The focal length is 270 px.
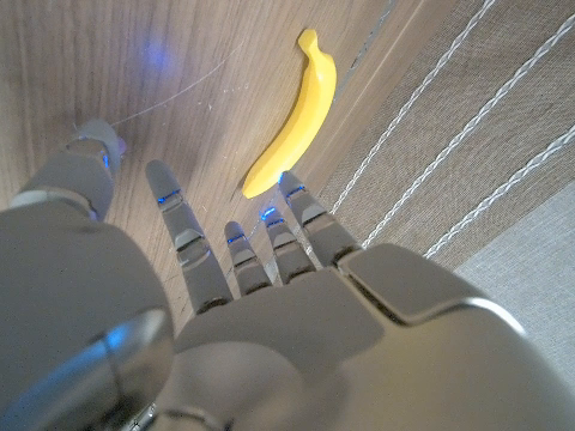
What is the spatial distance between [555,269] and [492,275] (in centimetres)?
8.1

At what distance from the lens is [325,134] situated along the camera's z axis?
43.9 cm

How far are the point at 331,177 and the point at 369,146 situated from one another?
0.354ft

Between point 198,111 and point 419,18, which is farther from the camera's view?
point 419,18

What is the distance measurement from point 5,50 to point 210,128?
5.13 inches

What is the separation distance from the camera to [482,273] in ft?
1.876

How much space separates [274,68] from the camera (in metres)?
0.225

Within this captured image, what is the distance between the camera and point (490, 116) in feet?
1.698

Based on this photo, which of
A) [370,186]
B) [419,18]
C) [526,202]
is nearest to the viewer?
[419,18]

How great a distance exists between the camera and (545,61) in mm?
476

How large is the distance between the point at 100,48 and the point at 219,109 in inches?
3.83

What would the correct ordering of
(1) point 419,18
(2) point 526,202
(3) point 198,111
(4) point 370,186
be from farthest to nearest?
(4) point 370,186 → (2) point 526,202 → (1) point 419,18 → (3) point 198,111

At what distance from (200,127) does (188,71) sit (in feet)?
0.155

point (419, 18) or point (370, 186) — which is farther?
point (370, 186)

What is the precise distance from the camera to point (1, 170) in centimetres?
11.3

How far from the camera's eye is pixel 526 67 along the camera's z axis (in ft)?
1.599

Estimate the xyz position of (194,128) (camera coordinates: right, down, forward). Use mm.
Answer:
(-71, -61, 199)

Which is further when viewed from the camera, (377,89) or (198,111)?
(377,89)

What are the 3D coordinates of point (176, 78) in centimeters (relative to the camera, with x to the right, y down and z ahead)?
(-6.8, -7.7, 15.7)

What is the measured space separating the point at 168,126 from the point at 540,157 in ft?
1.924

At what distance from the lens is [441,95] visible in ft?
1.784

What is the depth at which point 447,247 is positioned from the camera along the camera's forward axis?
1.936 ft

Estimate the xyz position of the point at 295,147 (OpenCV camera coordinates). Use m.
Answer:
(0.007, -0.069, 0.303)
